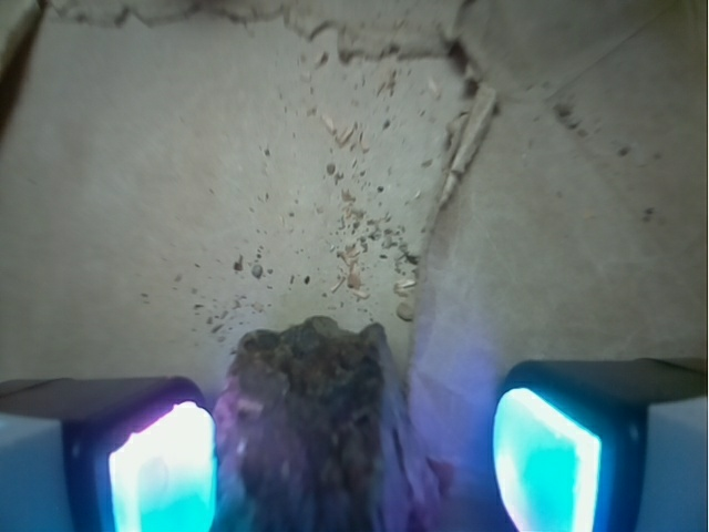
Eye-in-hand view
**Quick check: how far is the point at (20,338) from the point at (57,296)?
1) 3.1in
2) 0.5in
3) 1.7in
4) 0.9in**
2

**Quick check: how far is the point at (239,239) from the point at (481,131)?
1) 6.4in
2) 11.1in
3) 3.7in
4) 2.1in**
4

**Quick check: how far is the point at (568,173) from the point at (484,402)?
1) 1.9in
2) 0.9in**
1

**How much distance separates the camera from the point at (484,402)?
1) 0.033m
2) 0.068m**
2

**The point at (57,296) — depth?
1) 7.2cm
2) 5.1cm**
1

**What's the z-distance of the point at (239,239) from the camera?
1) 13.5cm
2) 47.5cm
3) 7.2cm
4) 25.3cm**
3

